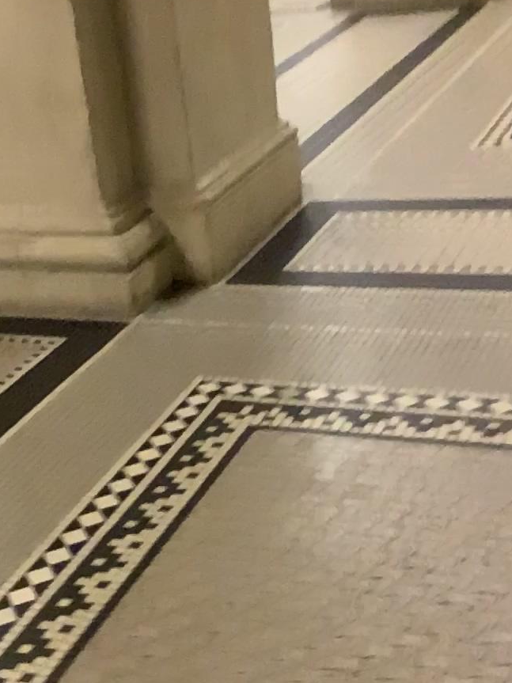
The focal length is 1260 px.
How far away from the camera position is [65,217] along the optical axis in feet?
10.5

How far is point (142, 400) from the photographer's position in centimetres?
272

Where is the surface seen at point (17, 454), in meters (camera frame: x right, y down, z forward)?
(-0.48, 0.23, 2.53)

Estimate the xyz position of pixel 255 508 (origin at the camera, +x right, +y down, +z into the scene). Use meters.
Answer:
(0.00, 0.29, 2.23)

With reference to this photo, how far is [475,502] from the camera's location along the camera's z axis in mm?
2180

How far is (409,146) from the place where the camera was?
4325mm

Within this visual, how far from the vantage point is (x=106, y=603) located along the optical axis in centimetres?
200

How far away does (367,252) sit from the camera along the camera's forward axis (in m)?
3.43

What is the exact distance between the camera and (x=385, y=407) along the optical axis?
99.5 inches

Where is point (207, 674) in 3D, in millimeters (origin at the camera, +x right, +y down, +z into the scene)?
(-69, 481, 1813)

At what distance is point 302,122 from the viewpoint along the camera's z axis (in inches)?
191

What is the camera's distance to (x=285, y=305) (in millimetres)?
3148
